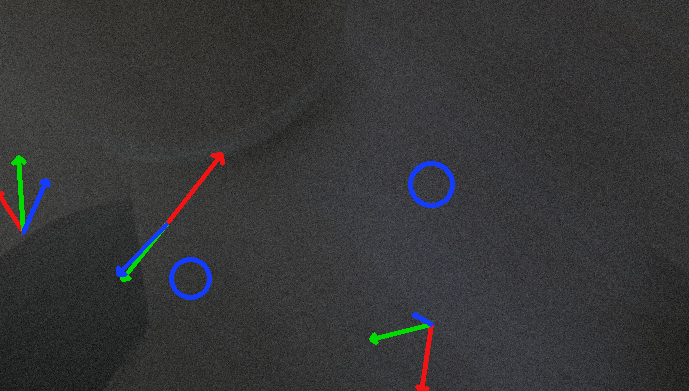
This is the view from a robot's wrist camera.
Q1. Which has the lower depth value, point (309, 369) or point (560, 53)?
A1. Point (309, 369).

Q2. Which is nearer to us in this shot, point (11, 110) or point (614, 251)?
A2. Point (614, 251).

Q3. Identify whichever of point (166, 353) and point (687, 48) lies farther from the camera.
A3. Point (687, 48).

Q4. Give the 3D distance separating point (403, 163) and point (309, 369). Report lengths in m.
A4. 0.054 m.

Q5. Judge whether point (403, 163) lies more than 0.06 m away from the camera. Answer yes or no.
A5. Yes.

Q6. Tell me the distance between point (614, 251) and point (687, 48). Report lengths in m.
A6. 0.069 m.

